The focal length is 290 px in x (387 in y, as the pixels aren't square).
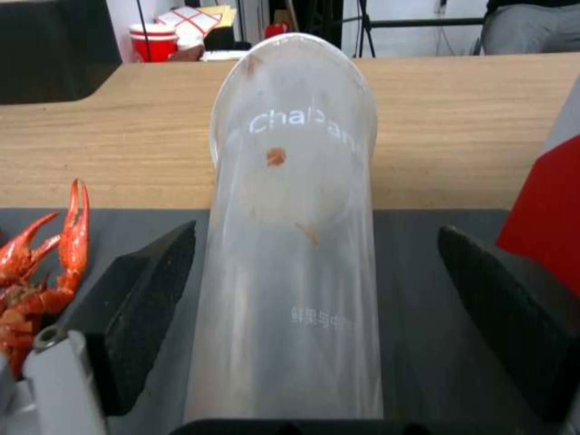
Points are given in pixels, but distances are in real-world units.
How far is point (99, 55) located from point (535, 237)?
0.450 meters

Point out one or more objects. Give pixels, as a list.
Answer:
- clear plastic cup (290, 272)

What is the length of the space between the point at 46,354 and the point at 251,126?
91 millimetres

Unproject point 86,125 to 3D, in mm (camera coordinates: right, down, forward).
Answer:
(-206, -71, 294)

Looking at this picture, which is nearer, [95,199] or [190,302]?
[190,302]

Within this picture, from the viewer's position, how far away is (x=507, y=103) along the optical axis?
28.9 centimetres

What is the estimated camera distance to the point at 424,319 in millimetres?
148

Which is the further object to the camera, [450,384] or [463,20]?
[463,20]

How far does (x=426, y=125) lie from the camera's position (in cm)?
26.5

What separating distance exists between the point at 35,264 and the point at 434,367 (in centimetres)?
21.0

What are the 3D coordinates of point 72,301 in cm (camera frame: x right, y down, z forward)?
(-12.0, 3.4, 16.1)

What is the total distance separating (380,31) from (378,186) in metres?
2.422

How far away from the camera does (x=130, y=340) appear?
0.075m

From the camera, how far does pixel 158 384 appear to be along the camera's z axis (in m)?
0.134

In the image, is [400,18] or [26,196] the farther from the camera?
[400,18]

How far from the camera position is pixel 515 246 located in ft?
0.490

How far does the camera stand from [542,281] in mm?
80

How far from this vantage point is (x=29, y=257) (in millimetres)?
158
